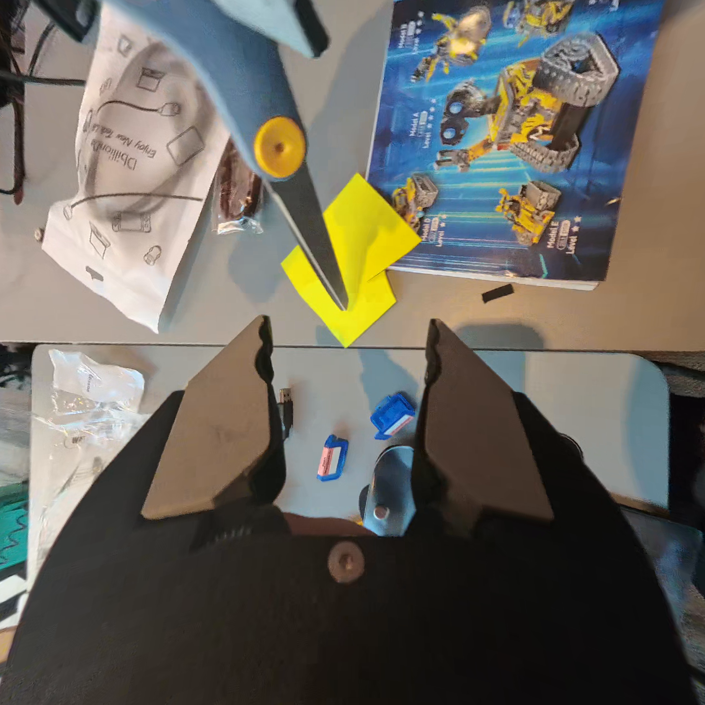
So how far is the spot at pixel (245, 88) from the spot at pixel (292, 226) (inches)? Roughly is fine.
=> 2 inches
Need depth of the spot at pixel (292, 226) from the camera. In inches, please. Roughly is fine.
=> 5 inches
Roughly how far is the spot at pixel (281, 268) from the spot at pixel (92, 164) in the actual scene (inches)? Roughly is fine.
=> 7 inches
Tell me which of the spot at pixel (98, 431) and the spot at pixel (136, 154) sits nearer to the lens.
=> the spot at pixel (136, 154)
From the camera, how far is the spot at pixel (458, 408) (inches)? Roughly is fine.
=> 3 inches
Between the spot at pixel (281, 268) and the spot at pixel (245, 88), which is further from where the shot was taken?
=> the spot at pixel (281, 268)
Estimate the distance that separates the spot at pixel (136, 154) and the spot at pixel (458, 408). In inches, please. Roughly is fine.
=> 11 inches
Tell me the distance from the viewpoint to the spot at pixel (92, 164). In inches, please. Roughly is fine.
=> 9 inches
